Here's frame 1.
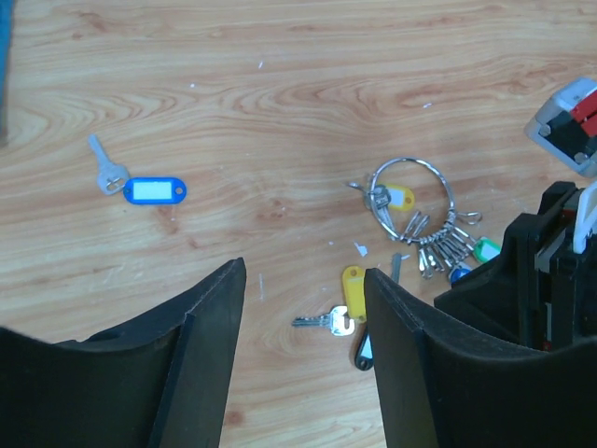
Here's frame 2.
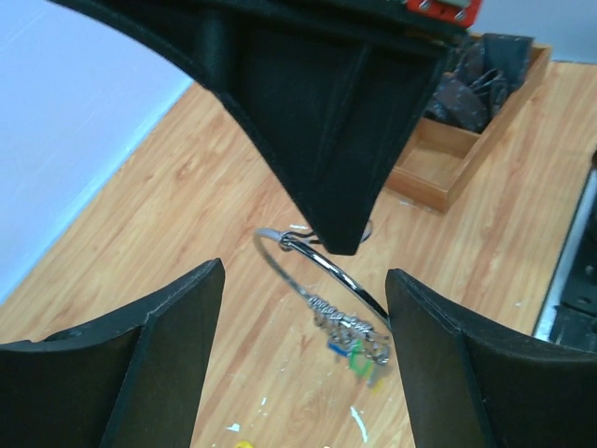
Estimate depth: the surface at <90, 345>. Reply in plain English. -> It's 6.3 cm away.
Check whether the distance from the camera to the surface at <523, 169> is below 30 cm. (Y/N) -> N
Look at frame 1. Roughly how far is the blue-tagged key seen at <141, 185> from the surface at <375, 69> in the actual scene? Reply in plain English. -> Around 24.2 cm.
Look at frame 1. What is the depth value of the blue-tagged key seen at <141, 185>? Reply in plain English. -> Approximately 29.5 cm.
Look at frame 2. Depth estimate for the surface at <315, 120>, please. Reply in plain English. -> Approximately 11.2 cm.
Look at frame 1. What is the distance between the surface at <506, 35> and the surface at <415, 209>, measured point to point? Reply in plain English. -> It comes to 22.8 cm.
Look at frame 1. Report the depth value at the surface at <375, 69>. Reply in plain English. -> About 35.4 cm from the camera.
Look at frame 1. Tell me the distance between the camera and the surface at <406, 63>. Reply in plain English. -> I'd estimate 36.1 cm.
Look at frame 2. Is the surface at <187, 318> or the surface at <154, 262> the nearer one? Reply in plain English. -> the surface at <187, 318>
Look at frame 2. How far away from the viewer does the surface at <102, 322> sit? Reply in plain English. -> Estimated at 8.4 cm.
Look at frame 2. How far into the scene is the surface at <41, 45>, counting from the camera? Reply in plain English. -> Roughly 55.8 cm.
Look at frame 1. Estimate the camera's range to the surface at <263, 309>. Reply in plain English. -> It's about 30.3 cm away.
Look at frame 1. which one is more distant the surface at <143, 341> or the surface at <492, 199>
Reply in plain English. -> The more distant is the surface at <492, 199>.
